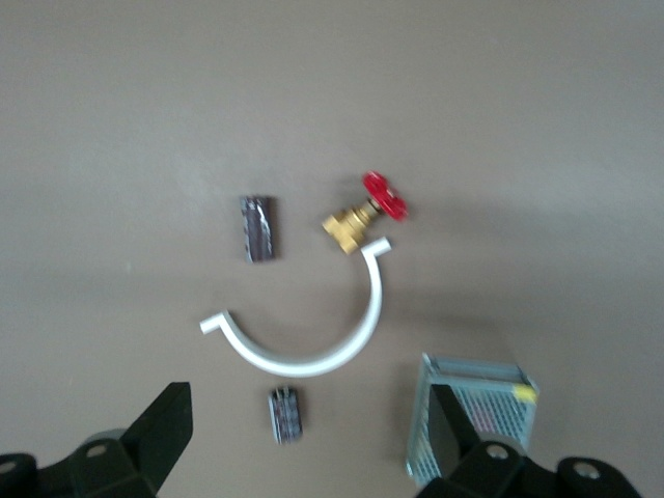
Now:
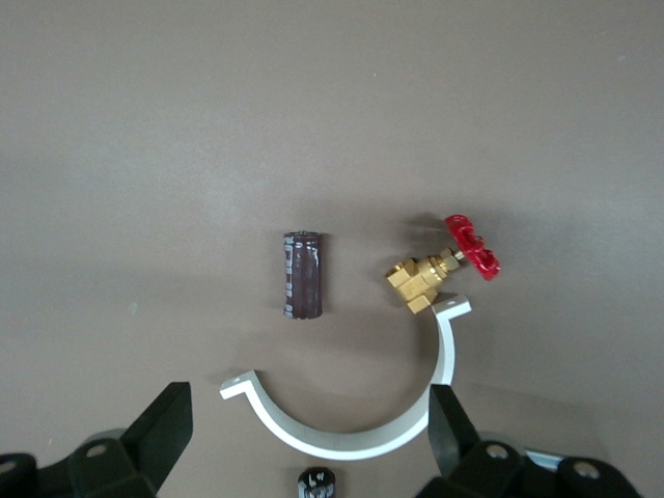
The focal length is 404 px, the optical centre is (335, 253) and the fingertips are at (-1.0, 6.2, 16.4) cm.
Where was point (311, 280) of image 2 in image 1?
[263, 234]
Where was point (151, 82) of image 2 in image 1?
[129, 86]
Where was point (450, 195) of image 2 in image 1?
[371, 159]
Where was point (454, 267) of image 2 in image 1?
[374, 214]
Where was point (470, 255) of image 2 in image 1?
[379, 201]
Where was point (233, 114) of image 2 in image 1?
[195, 107]
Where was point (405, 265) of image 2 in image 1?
[335, 215]
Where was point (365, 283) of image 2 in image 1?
[308, 233]
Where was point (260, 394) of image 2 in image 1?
[233, 328]
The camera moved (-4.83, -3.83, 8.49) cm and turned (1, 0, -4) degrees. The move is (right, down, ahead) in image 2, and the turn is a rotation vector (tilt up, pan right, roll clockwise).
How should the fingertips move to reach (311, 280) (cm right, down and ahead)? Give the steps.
In image 1: (263, 234)
Lens distortion: small
With the camera's turn undone = (263, 234) rotated by (-1, 0, 4) degrees = (264, 236)
Disparity in x = 264 - 311 = -47 px
Pixels from centre = 264 - 335 = -71 px
Depth = (focal length * move right - pixels from centre * move ahead) / disparity = (404 * (-4.83) - (-71) * 8.49) / (-47) = (-1951.32 - (-602.79)) / (-47) = -1348.53 / (-47) = 28.7 cm
Right of the camera = (x - centre x) * depth / focal length = (311 - 335) * 28.7 / 404 = -1.7 cm
Down from the camera = (y - centre y) * depth / focal length = (280 - 253) * 28.7 / 404 = 1.9 cm
Offset = (right, down, depth) - fingertips = (-1.7, 1.9, 28.7) - (-1.0, 6.2, 16.4) = (-0.7, -4.3, 12.3) cm
Between the fingers? no
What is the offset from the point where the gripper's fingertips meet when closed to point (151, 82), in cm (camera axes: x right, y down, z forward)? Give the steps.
In image 1: (129, 86)
Lens distortion: small
With the camera's turn undone = (129, 86) rotated by (-1, 0, 4) degrees = (142, 80)
Disparity in x = 142 - 151 = -9 px, too small to triangulate
Depth: about 30.2 cm
Right of the camera: about -13.9 cm
Down from the camera: about -12.9 cm
Offset = (right, down, depth) - fingertips = (-13.9, -12.9, 30.2) - (-1.0, 6.2, 16.4) = (-12.9, -19.1, 13.8) cm
Between the fingers? no
